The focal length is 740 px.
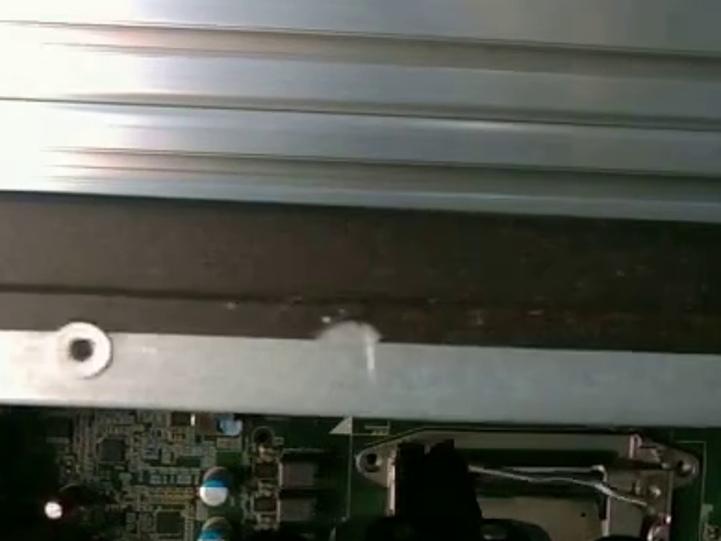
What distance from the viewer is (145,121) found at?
25.2 cm

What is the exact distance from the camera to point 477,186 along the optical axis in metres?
0.260

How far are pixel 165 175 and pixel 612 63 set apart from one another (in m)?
0.160

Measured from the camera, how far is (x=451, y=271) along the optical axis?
6.4 centimetres

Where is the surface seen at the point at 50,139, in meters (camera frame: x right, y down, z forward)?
(-0.106, -0.045, 0.252)

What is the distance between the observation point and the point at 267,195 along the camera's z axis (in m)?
0.258

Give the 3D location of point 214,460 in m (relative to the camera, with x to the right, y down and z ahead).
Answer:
(-0.043, 0.056, 0.222)

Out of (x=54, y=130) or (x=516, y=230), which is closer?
(x=516, y=230)

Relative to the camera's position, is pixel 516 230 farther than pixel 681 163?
No

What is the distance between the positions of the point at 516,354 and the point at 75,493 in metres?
0.192

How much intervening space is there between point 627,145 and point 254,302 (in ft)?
0.738

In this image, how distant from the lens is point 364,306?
6.5 cm

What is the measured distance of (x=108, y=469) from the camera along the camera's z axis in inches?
8.70

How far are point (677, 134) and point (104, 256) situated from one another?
0.241m

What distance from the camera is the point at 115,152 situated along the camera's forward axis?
0.255 metres

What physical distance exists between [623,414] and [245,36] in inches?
8.23

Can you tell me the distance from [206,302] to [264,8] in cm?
19.9

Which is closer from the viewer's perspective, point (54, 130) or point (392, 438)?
point (392, 438)

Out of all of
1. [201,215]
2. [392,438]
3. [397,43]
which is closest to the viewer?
[201,215]

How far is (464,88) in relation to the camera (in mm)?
249

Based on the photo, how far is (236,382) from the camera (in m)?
0.066

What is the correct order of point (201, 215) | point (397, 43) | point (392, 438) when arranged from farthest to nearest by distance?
point (397, 43)
point (392, 438)
point (201, 215)

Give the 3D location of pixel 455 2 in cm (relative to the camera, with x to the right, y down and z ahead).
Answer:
(3.2, -9.0, 24.1)
